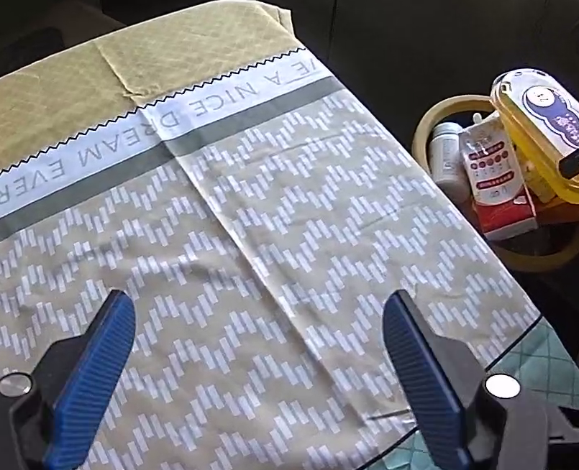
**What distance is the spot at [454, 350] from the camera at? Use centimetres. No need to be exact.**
9cm.

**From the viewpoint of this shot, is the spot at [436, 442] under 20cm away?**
Yes

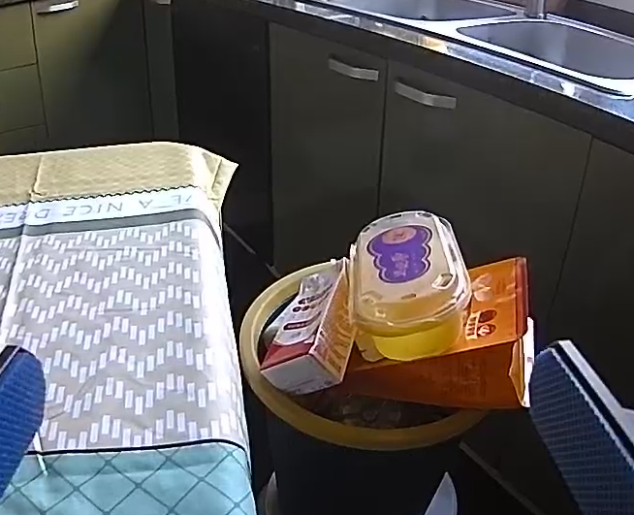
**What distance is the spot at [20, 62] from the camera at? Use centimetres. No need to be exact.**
169cm.

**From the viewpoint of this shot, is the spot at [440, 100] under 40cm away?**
No

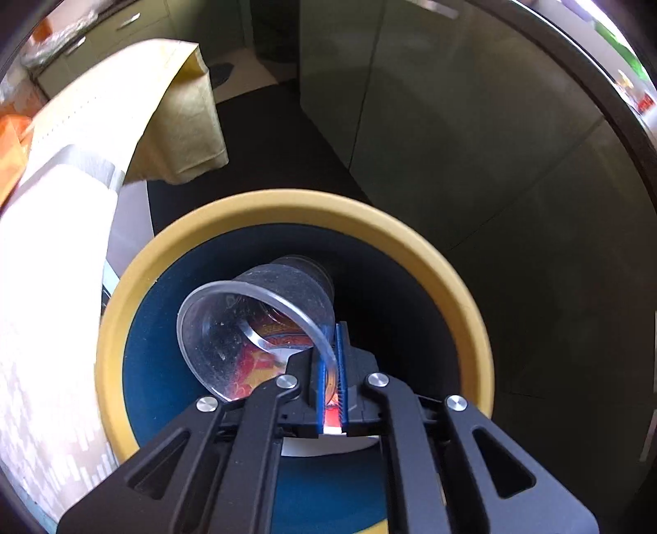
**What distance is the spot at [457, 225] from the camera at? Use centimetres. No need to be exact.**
42cm.

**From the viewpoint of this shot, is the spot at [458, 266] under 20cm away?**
No

